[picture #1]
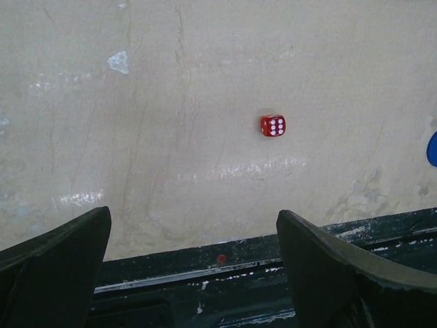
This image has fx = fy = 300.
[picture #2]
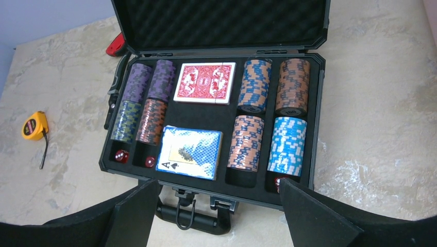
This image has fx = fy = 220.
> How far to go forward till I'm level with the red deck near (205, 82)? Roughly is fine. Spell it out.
twenty-one centimetres
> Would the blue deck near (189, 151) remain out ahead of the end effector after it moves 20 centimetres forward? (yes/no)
no
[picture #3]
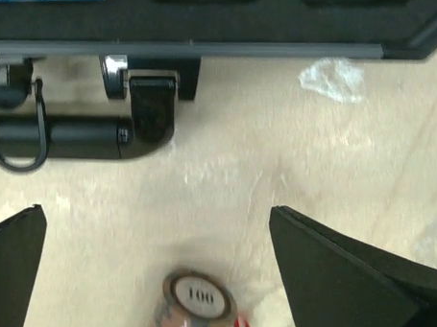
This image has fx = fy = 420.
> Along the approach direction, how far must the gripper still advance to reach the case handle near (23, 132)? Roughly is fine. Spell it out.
five centimetres
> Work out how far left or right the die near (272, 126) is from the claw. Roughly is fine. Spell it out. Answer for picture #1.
right by six centimetres
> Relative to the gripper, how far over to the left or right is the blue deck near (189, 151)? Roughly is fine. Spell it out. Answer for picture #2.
left by four centimetres
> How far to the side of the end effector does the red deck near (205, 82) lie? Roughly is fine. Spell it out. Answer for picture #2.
left by two centimetres
